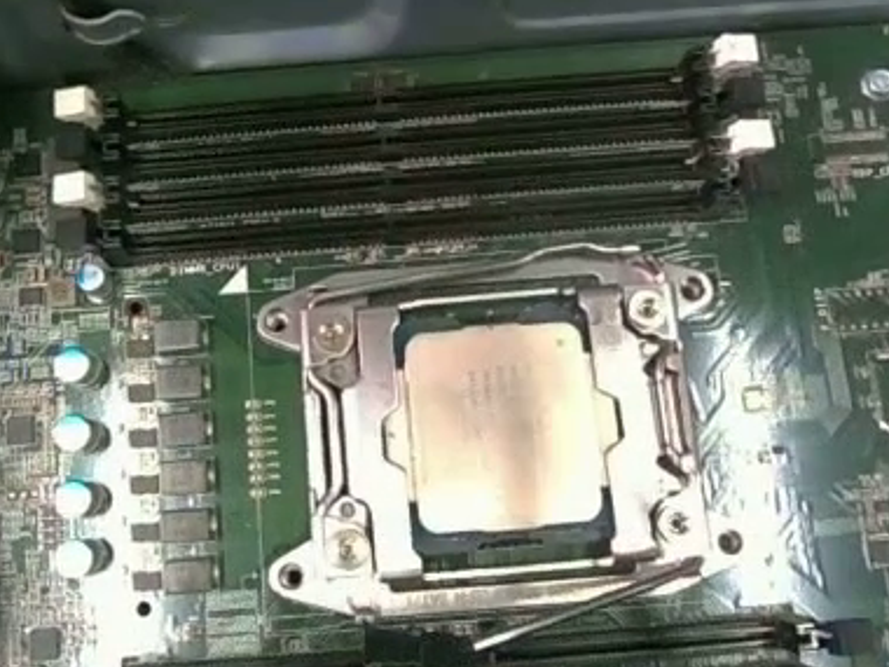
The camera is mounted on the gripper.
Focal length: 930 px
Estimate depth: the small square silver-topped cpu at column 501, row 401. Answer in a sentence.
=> The camera sees the small square silver-topped cpu at column 501, row 401 at a depth of 200mm.
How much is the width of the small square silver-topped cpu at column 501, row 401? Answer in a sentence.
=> Width-wise, the small square silver-topped cpu at column 501, row 401 comes in at 41mm.
